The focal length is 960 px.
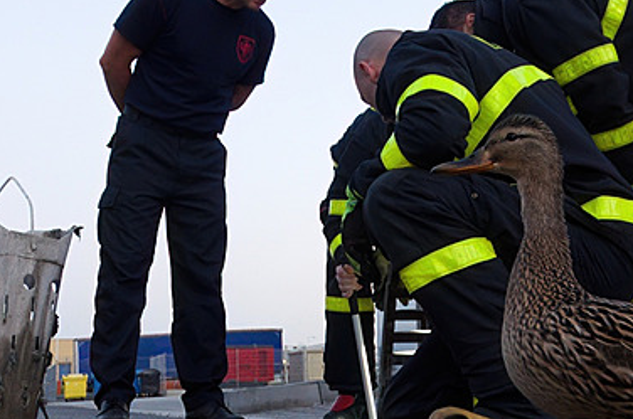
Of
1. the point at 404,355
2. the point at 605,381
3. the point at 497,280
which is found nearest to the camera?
the point at 605,381

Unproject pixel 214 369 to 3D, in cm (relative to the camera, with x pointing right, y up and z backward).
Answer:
(-58, -91, -551)

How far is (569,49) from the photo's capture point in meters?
3.73

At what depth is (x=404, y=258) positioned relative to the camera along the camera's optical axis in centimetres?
339

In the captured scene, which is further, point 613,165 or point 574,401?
point 613,165

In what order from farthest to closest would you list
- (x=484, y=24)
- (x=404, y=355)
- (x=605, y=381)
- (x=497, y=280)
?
(x=404, y=355)
(x=484, y=24)
(x=497, y=280)
(x=605, y=381)

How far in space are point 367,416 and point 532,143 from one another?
3306 mm

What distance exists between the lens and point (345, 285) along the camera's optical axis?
545 centimetres

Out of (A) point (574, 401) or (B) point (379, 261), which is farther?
(B) point (379, 261)

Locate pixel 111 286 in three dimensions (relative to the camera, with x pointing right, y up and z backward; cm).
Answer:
(-111, -42, -530)

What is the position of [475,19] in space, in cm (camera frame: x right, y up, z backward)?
(68, 81, -408)

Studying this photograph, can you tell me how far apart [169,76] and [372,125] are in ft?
4.09

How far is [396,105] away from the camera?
3533 millimetres

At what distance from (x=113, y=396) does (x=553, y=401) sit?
362 cm

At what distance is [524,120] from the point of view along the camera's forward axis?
273 cm

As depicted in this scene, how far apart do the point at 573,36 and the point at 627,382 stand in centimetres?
201

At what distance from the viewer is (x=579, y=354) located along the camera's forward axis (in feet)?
6.87

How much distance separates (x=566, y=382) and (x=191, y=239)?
3.68 meters

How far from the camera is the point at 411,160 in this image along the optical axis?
133 inches

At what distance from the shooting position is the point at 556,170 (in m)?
2.71

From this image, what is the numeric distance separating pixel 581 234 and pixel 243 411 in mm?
6474

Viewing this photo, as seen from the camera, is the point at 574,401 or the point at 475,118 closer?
the point at 574,401

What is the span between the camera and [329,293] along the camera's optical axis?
6.05 metres
